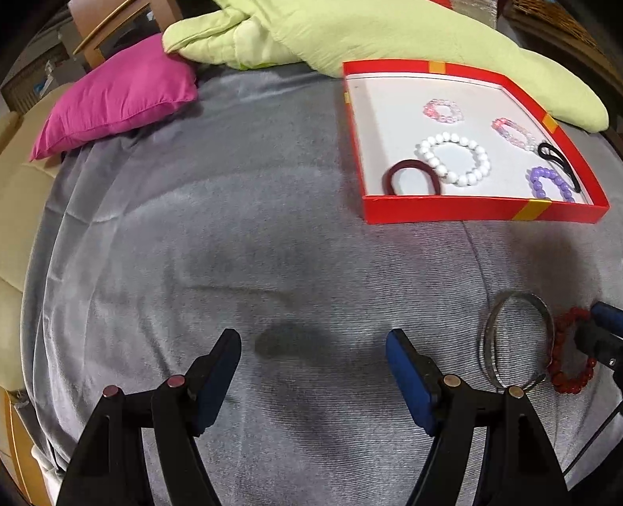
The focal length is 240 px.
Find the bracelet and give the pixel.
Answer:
(568, 378)

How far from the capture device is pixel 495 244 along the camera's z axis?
13.4 cm

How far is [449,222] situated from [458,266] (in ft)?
0.12

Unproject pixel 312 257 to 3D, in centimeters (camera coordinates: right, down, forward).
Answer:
(0.1, 0.3, 15.5)

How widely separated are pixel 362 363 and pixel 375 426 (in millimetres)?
36

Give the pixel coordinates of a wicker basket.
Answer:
(561, 21)

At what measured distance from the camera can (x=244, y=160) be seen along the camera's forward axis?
0.736ft

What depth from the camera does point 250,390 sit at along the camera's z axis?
11.8cm

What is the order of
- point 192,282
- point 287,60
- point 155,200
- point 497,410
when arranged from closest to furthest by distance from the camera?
point 497,410
point 192,282
point 155,200
point 287,60

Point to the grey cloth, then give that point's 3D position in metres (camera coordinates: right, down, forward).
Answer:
(192, 234), at (-0.099, -0.017, 0.187)

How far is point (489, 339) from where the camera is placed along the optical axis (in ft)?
0.35

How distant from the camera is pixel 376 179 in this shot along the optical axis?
0.18 metres

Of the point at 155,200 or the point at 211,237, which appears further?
the point at 155,200

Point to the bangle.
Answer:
[518,337]

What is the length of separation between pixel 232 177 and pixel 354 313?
0.16 m

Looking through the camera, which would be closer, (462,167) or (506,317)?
(506,317)

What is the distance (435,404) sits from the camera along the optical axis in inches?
2.37

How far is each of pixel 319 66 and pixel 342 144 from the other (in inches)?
7.14

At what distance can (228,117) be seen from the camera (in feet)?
1.00

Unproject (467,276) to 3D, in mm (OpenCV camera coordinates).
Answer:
(97, 13, 128)

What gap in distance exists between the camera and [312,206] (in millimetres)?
176
